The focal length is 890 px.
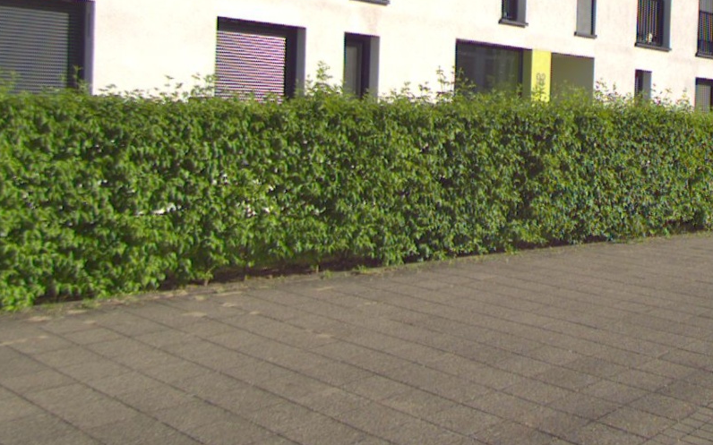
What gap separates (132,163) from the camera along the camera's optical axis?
260 inches

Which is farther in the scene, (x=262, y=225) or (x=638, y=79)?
(x=638, y=79)

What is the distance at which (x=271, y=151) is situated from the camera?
7.32m

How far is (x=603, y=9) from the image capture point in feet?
55.5

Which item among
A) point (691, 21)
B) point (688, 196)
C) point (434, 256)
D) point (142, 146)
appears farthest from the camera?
point (691, 21)

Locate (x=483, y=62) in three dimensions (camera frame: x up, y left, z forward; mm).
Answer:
(2937, -2421, 16675)

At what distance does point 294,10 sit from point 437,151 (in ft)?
15.1

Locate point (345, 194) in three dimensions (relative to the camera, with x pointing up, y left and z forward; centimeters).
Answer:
(23, 8, 778)

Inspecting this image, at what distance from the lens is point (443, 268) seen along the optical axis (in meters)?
7.75

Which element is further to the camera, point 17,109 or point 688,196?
point 688,196

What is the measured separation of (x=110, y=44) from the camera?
10494 millimetres

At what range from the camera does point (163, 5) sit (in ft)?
35.6

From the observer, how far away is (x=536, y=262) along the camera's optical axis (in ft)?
26.3

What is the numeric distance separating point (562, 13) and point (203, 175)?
10.9m

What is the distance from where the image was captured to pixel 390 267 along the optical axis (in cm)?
786

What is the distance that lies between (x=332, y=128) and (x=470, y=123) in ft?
5.19

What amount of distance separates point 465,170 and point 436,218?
21.2 inches

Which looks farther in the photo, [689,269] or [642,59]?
[642,59]

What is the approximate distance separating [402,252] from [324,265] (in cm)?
71

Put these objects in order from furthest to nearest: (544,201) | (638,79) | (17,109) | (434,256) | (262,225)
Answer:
(638,79)
(544,201)
(434,256)
(262,225)
(17,109)

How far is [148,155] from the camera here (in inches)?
264

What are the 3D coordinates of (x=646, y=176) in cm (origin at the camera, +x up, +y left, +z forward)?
(49, -334, 992)

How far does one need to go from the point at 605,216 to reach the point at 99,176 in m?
5.58
